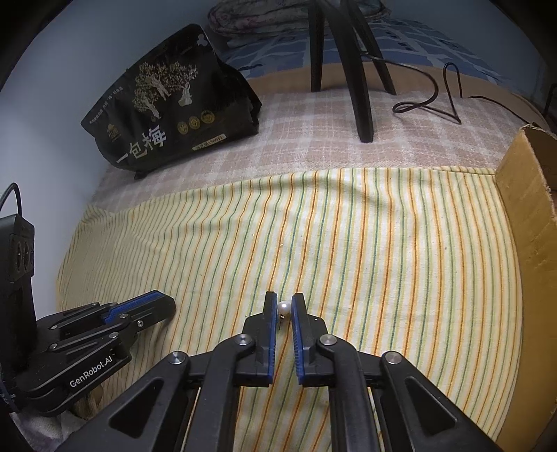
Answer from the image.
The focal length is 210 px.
the surface at (312,160) depth value (centimetres) ... 18
camera range to the surface at (297,304) (centimetres) ... 11
far object the surface at (242,381) vs the surface at (303,236) ... surface at (303,236)
the surface at (312,160) to the surface at (323,308) dist (centimetres) ... 12
depth of the surface at (213,259) (centimetres) ... 17
foreground pick, the surface at (323,308) vs the surface at (173,149) ... surface at (323,308)
est. distance the surface at (213,259) to the surface at (297,304) (centimetres) ... 9
